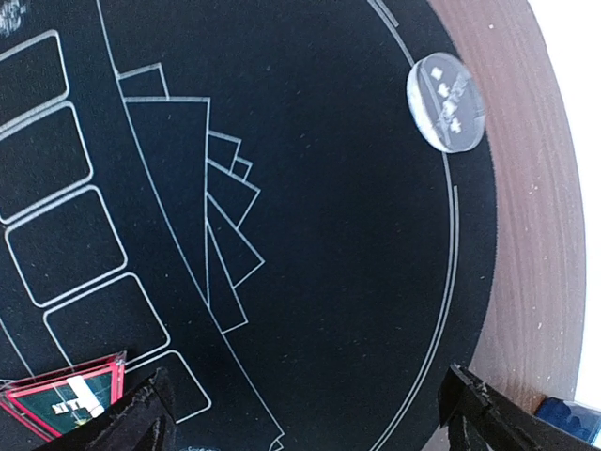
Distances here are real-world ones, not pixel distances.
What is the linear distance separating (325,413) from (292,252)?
88mm

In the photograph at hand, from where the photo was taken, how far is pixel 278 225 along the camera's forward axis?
0.130 meters

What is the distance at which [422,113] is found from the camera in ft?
0.521

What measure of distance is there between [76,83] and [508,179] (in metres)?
0.266

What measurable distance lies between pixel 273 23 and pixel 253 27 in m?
0.010

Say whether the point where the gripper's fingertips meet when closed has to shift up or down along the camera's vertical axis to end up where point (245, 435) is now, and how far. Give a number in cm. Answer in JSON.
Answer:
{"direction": "down", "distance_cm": 4.6}

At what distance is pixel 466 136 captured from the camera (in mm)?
168

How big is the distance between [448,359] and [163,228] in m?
0.182

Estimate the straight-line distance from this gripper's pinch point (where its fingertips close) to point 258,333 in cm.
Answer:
4.3

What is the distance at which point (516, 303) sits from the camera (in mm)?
217

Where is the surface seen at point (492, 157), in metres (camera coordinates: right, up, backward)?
(0.131, 0.046, -0.194)

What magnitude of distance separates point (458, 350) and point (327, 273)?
0.119 metres

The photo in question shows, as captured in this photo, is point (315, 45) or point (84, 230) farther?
point (315, 45)

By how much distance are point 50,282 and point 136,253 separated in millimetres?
39

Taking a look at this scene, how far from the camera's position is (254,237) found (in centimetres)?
12.6

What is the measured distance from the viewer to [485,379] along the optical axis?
0.678 ft

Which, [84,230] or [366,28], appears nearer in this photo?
[84,230]

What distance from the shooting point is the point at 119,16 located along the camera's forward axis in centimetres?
9.8

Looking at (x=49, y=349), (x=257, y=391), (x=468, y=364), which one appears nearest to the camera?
(x=49, y=349)

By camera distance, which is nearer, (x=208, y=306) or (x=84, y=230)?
(x=84, y=230)

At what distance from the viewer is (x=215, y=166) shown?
119mm

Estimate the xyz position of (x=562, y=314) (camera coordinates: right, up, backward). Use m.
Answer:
(0.296, -0.104, -0.272)

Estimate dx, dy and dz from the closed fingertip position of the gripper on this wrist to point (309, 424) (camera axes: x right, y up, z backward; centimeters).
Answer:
(0.1, -4.7, -4.8)

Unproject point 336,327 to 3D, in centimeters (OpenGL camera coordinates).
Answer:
(1.5, -4.9, -14.4)

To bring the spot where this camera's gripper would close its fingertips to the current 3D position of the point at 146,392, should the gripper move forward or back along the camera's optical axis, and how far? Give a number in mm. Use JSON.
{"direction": "back", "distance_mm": 17}

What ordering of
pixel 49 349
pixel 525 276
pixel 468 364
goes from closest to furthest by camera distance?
pixel 49 349
pixel 468 364
pixel 525 276

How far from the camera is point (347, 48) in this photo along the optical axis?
5.56 inches
